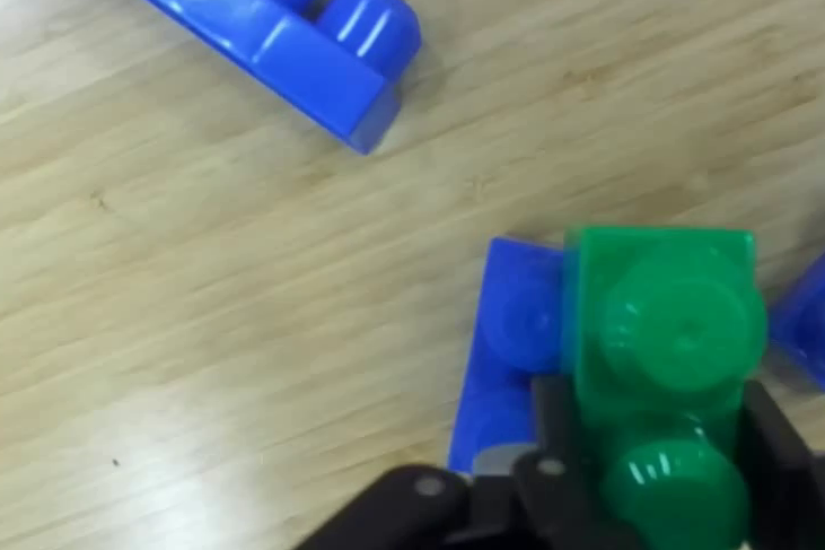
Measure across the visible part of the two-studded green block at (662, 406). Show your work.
Real span ≈ 3.0 cm
Endpoints: (578, 406), (738, 406)
Span in the image = 738 − 578 = 160 px
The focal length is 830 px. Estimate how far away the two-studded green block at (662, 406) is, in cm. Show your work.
Depth = focal length × real span / span in the image = 830 × 3.0 / 160 = 15.6 cm
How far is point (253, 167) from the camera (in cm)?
25.0
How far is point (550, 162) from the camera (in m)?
0.243
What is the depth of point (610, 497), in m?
0.143
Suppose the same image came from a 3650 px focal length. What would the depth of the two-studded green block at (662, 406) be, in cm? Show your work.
Depth = focal length × real span / span in the image = 3650 × 3.0 / 160 = 68.4 cm
